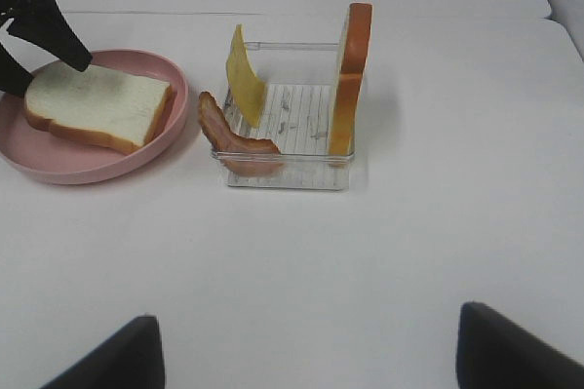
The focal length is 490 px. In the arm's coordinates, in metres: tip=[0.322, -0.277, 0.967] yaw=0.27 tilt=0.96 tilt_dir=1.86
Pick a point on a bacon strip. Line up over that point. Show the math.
Bacon strip: pixel (212, 121)
Where the gripper would land: below the picture
Offset right in the picture ≈ -0.080 m
Offset up in the picture ≈ 0.277 m
Picture right, in the arm's axes = (cos(yaw), sin(yaw)) = (cos(0.27), sin(0.27)) = (0.964, 0.267)
Picture up, in the arm's axes = (-sin(yaw), cos(yaw)) = (-0.267, 0.964)
Move = offset right * picture right + offset up * picture up = -0.080 * (0.964, 0.267) + 0.277 * (-0.267, 0.964) = (-0.151, 0.246) m
New position = tip + move = (0.322, -0.277) + (-0.151, 0.246) = (0.171, -0.031) m
Length of the move = sqrt((-0.151)^2 + 0.246^2) = 0.289 m
Lined up before the move (within 0.02 m)? 0.289 >= 0.02, so no
